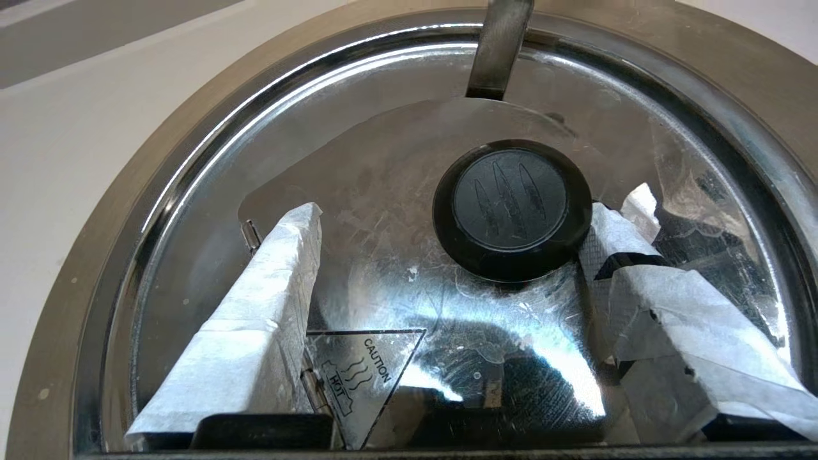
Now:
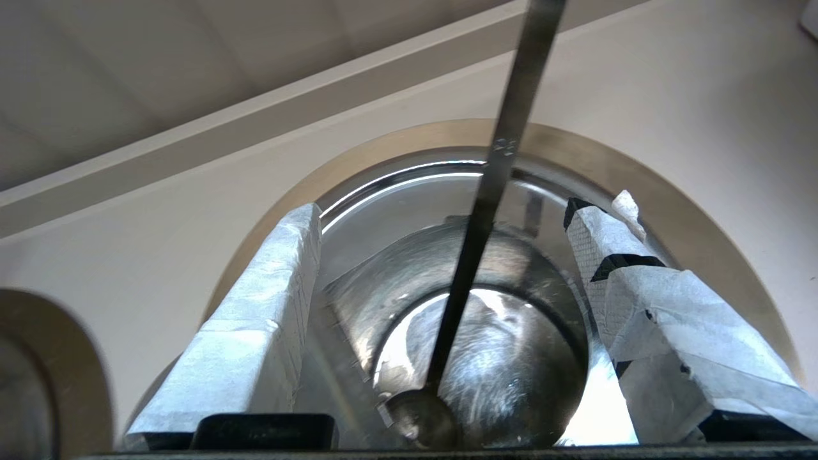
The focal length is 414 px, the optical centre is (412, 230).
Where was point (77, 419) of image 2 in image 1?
out of view
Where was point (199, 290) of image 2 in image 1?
[72, 215]
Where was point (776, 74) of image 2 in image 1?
out of view
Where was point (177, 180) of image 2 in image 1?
[67, 76]
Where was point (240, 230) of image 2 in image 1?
[138, 136]
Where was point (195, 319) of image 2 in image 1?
[61, 254]
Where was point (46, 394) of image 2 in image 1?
out of view
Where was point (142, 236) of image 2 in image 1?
[10, 146]
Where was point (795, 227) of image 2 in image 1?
out of view
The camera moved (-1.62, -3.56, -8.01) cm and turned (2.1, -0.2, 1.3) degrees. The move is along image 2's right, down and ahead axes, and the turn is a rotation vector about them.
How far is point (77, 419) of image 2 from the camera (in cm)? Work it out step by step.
Match in image 1: out of view, so can't triangulate
Estimated depth ~ 24.3 cm
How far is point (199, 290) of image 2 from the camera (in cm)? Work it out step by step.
Match in image 1: (72, 215)
Lens distortion: small
Corrected for the turn = (72, 215) rotated by (-2.1, 0.2, -1.3) degrees = (74, 238)
Disparity in x = 74 - 199 = -125 px
Pixels from centre = 74 - 412 = -338 px
Depth = (focal length * move right - pixels from centre * move ahead) / disparity = (414 * (-1.62) - (-338) * (-8.01)) / (-125) = (-670.68 - 2707.38) / (-125) = -3378.06 / (-125) = 27.0 cm
